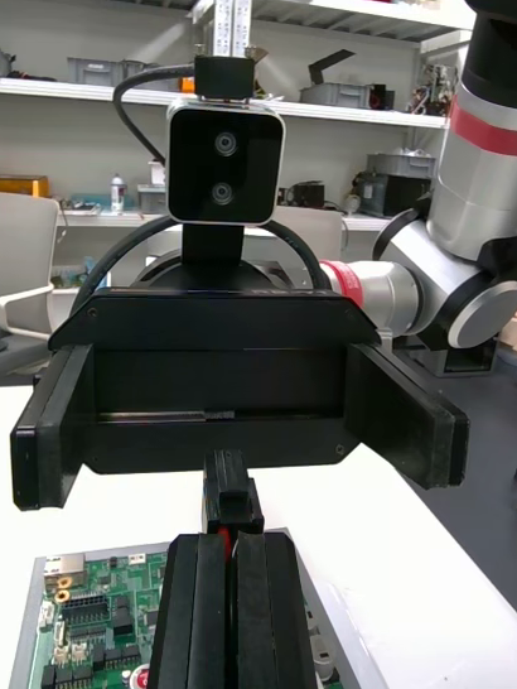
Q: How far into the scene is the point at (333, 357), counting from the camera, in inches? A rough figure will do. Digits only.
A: 7
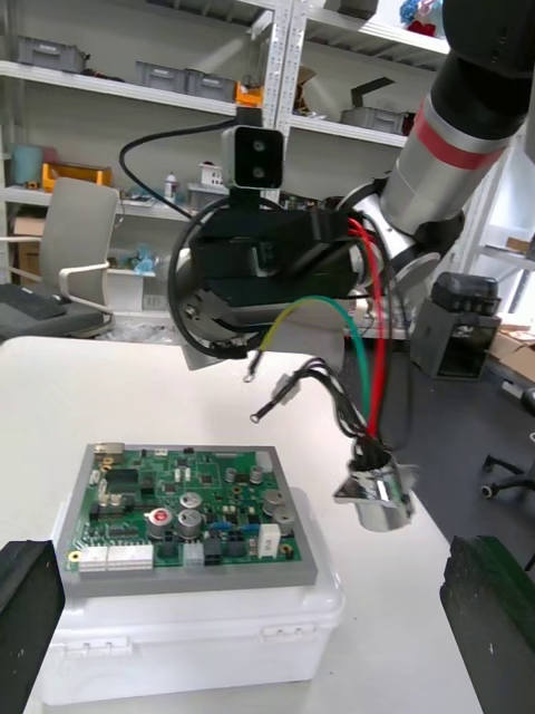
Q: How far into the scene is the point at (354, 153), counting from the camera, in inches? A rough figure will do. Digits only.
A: 112
